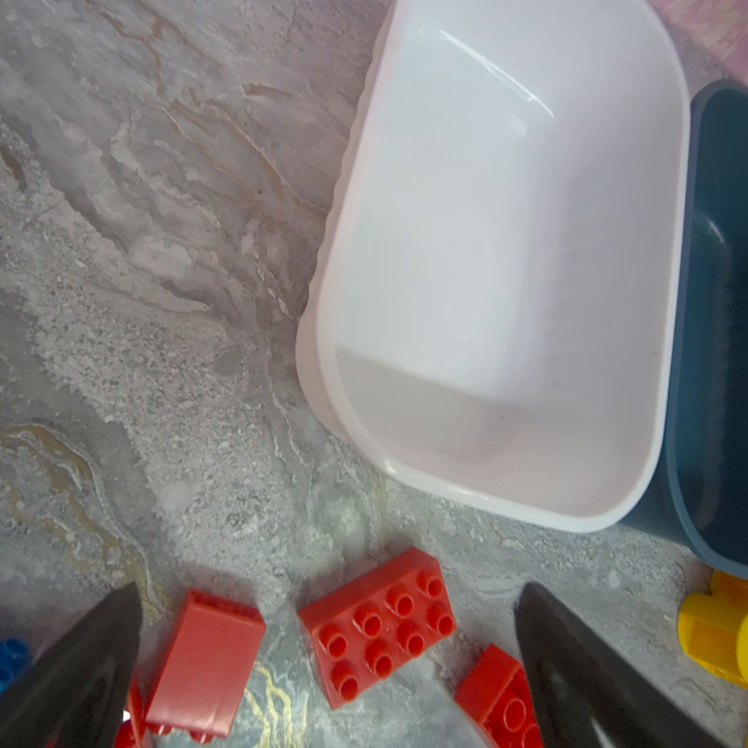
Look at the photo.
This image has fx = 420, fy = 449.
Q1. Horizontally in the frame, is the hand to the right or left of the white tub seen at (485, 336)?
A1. left

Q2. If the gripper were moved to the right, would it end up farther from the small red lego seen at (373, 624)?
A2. no

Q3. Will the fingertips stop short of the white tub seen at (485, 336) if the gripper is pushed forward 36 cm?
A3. no

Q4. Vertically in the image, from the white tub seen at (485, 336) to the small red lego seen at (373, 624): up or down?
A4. down

